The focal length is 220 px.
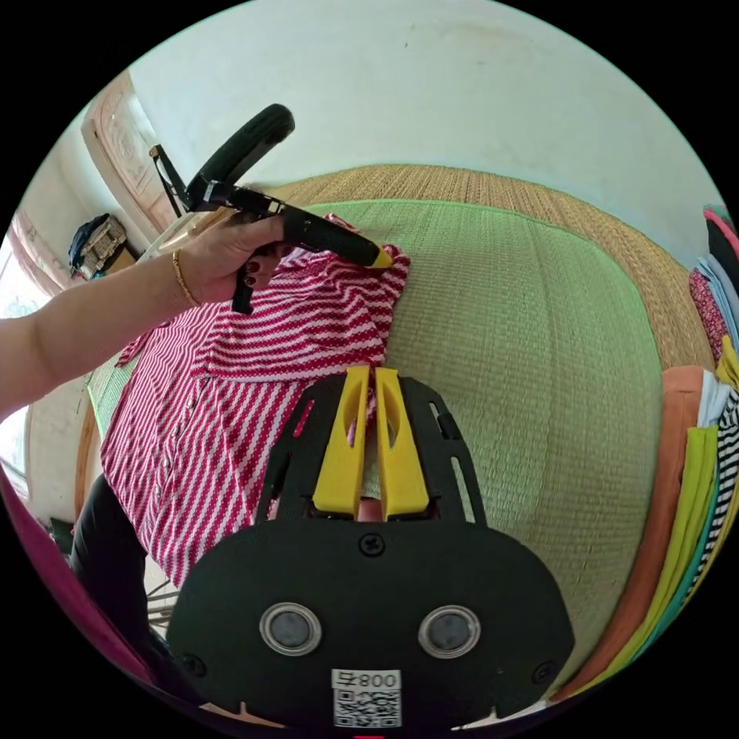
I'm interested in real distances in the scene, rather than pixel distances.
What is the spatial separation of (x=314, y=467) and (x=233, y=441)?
0.626ft

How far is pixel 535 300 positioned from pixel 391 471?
0.862ft

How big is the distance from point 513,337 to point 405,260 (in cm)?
16.3

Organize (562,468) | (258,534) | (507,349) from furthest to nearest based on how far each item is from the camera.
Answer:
(507,349) → (562,468) → (258,534)

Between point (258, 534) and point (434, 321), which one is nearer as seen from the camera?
point (258, 534)

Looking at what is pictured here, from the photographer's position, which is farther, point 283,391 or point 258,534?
point 283,391

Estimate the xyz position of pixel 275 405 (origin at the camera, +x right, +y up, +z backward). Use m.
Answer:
(-0.097, -0.036, -0.215)

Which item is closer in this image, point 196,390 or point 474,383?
point 474,383

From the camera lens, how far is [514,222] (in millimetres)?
280

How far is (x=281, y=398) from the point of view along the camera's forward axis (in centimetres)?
21.7

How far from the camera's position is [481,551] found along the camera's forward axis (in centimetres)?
3.9

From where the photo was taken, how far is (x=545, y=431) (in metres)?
0.151

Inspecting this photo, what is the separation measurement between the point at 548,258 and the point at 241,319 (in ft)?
1.492

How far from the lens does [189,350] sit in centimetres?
29.3

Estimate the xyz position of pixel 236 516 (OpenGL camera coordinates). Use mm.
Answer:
(-135, -146, -169)

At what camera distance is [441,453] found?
0.073 metres

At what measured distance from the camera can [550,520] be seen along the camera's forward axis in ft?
0.382

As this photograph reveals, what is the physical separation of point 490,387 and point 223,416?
0.930 feet

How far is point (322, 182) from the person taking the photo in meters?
0.515

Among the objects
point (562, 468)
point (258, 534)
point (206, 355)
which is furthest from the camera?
point (206, 355)

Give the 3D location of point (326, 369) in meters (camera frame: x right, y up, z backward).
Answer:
(-0.043, 0.001, -0.214)

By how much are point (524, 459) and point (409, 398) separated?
13.7 centimetres

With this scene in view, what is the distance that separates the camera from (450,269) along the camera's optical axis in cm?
25.5
